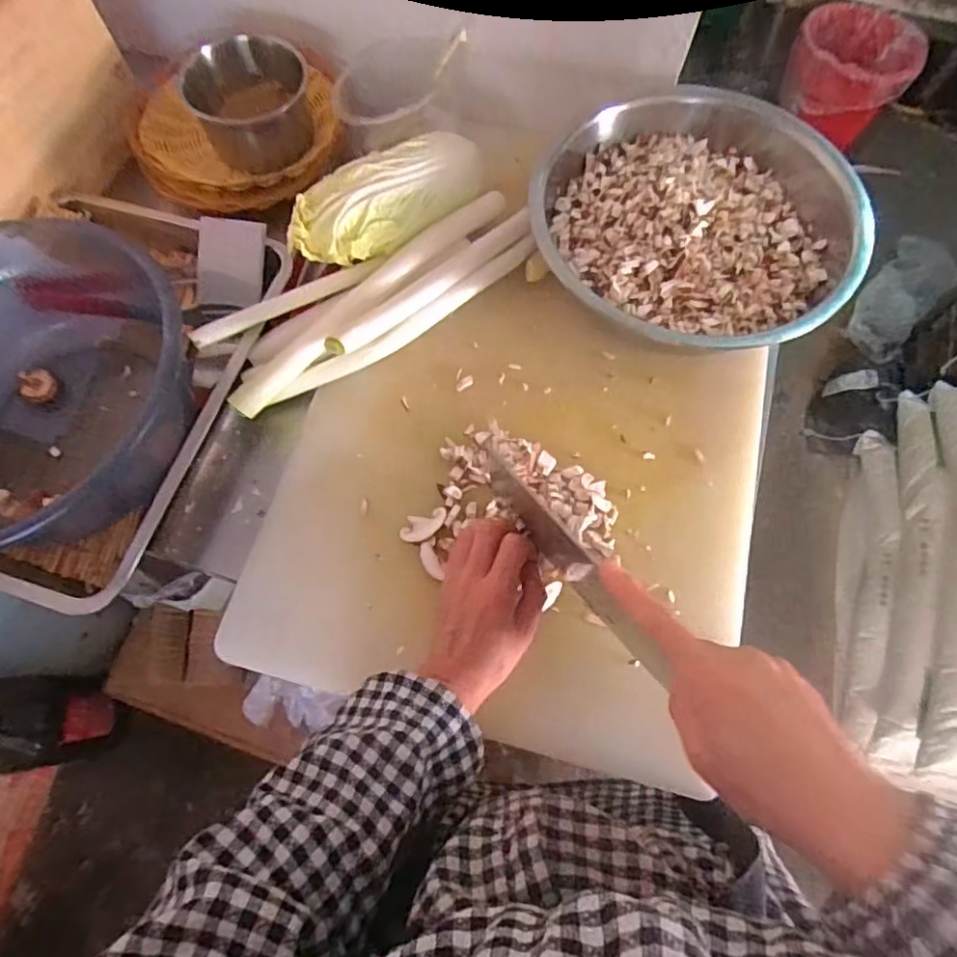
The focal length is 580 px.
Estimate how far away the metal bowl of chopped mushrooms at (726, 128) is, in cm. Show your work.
Edge pixels: (528, 212), (874, 212)
Actual size: about 33.7 cm
Apparent size = 874 - 528 = 346 px
Depth = focal length * actual size / apparent size = 580 * 33.7 / 346 = 56.5 cm
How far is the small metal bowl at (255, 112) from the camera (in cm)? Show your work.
Edge pixels: (246, 33), (246, 174)
Actual size: about 15.0 cm
Apparent size = 174 - 33 = 141 px
Depth = focal length * actual size / apparent size = 580 * 15.0 / 141 = 61.7 cm
